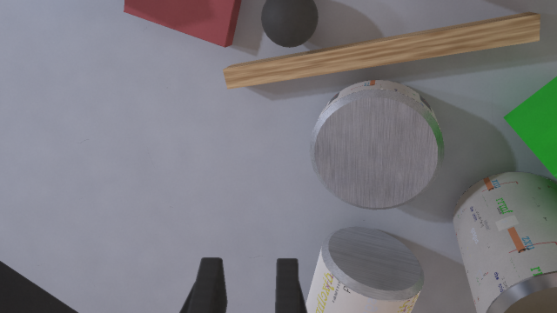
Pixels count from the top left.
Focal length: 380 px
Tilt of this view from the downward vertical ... 28°
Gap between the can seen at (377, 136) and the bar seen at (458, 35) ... 1 centimeter
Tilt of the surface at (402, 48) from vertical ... 90°
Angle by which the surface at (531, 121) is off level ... 90°
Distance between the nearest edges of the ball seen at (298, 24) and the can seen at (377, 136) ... 4 centimeters
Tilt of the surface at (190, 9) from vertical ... 90°
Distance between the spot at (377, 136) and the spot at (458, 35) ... 7 centimeters
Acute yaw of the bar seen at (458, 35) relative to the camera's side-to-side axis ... 12°
